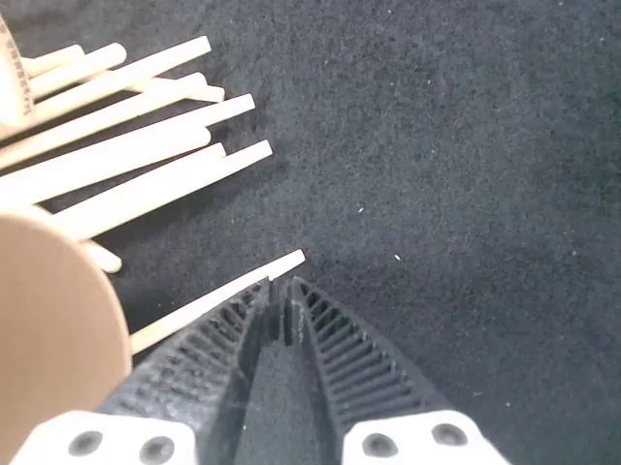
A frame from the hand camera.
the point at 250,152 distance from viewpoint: 0.146 metres
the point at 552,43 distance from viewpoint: 0.143 metres
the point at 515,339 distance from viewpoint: 0.139 metres
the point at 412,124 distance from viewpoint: 0.144 metres
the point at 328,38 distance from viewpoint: 0.147 metres
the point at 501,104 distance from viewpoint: 0.143 metres
